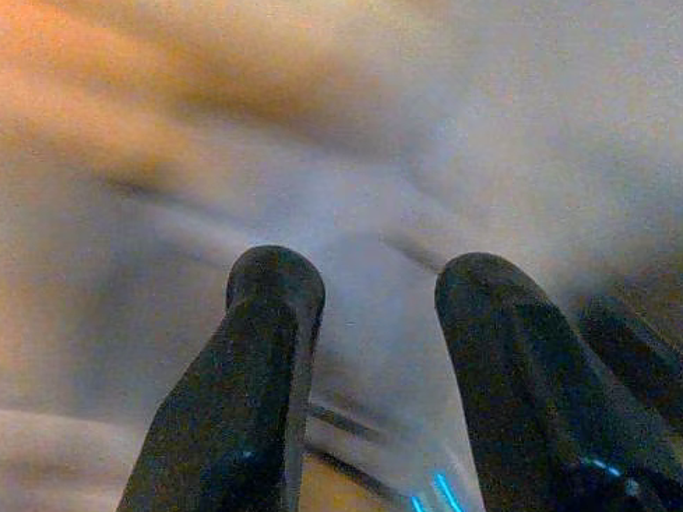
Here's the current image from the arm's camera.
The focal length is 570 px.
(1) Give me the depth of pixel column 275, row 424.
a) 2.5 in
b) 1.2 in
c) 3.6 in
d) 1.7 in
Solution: a) 2.5 in
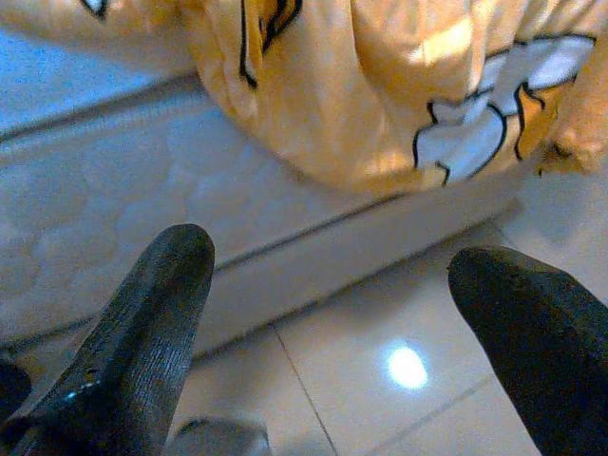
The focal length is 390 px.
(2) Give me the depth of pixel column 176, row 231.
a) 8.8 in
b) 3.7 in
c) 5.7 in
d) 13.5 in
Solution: b) 3.7 in
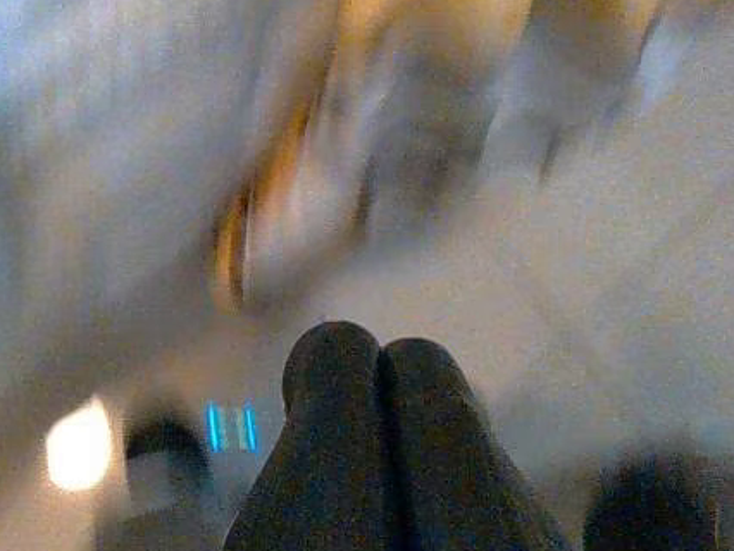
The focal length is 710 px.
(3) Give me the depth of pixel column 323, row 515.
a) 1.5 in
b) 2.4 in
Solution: b) 2.4 in
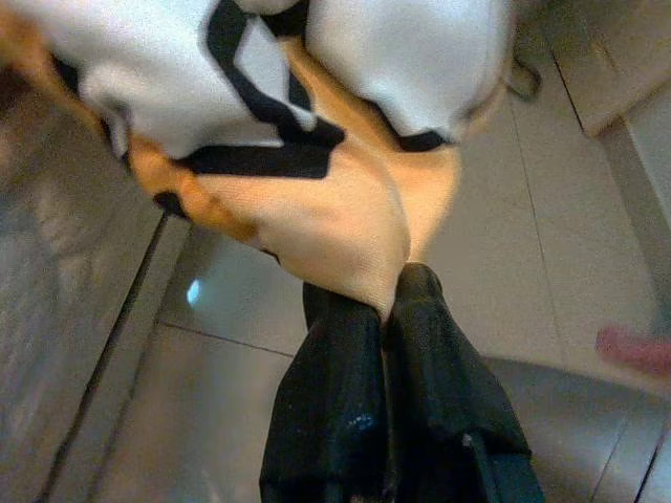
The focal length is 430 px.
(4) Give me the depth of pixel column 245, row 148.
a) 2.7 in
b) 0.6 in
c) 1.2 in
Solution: a) 2.7 in
